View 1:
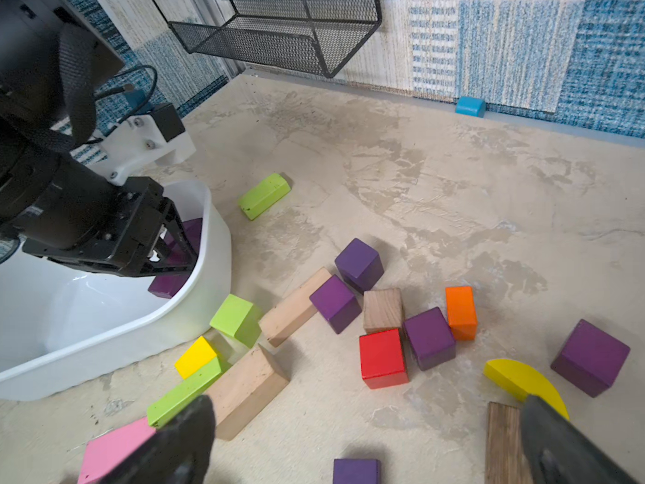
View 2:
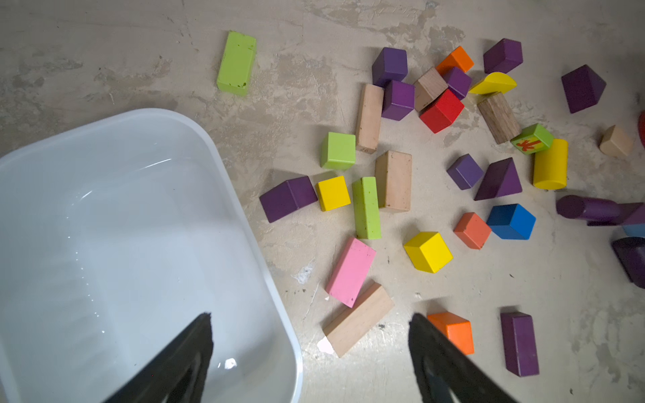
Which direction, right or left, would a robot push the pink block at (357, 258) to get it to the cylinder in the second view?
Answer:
right
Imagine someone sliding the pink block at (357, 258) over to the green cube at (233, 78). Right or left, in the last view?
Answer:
left
